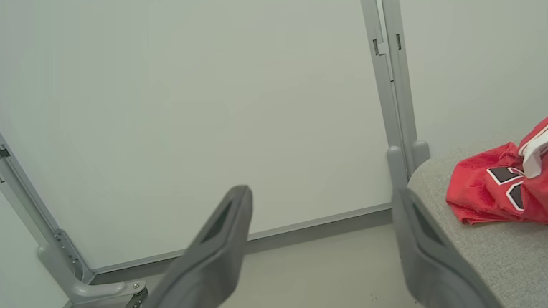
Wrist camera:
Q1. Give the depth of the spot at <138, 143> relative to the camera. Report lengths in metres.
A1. approx. 0.928 metres

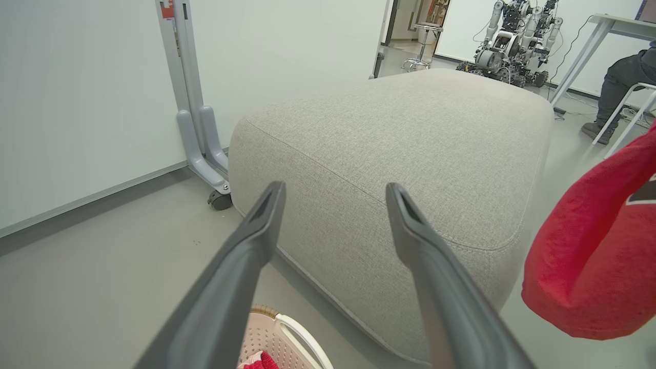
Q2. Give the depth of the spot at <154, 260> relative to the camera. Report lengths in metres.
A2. approx. 0.571 metres

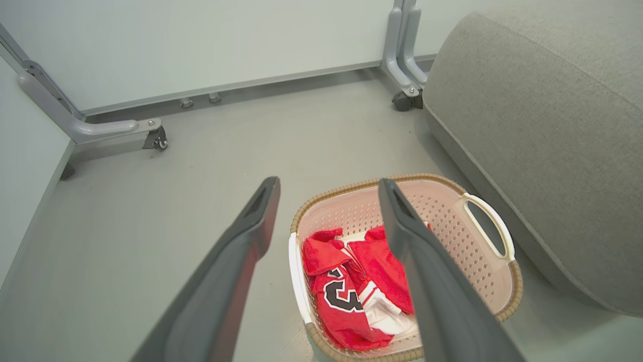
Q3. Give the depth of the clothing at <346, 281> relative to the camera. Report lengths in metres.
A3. approx. 0.340 metres

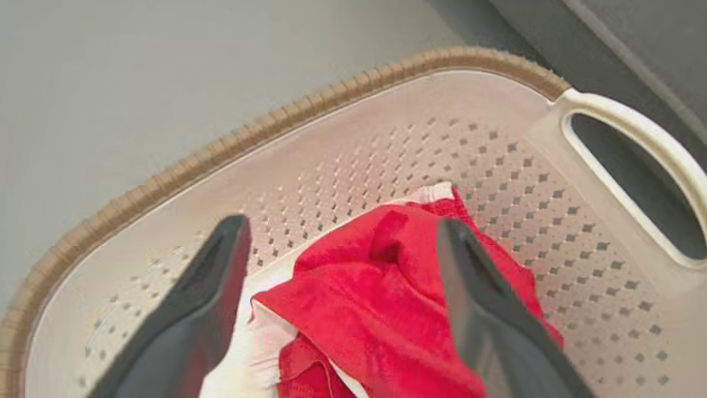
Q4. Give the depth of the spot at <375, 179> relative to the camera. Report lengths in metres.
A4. approx. 0.297 metres

